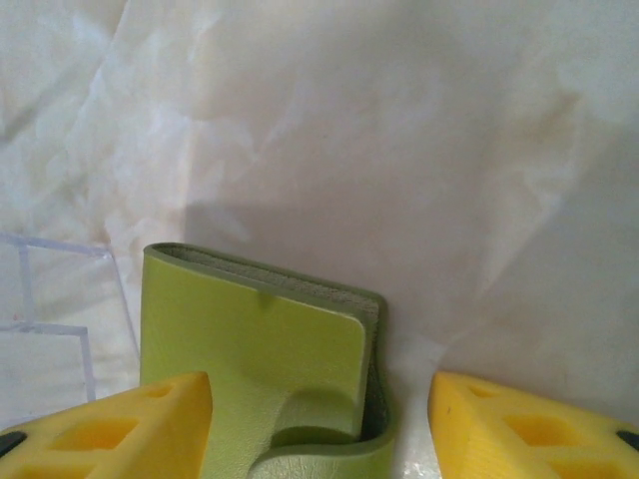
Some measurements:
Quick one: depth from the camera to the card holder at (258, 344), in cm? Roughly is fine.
10 centimetres from the camera.

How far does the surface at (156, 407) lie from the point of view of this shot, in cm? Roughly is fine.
The depth is 7 centimetres.

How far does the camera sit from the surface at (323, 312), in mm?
Approximately 85 millimetres.

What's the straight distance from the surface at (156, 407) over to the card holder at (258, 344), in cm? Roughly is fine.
About 3 centimetres, straight-line.

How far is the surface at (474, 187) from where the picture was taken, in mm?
About 84 millimetres.

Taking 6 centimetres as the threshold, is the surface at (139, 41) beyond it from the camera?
yes

